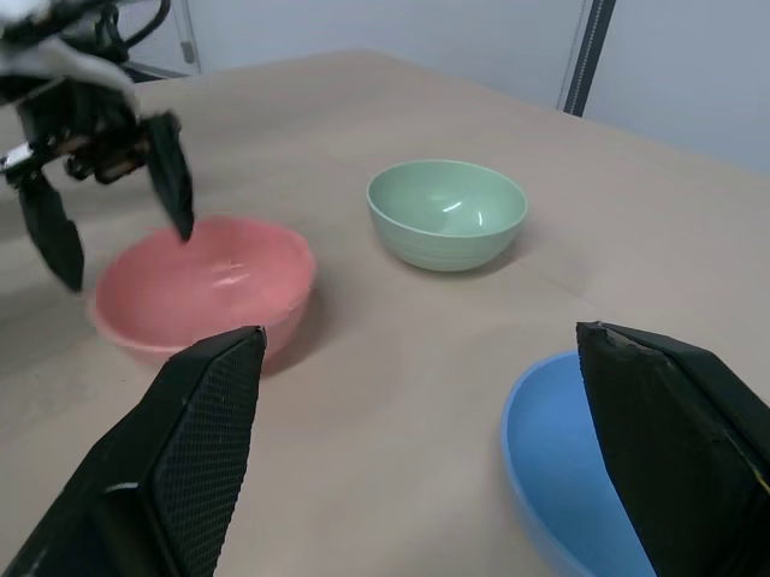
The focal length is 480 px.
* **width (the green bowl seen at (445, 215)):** 125 mm
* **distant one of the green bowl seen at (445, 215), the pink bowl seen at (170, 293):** the green bowl
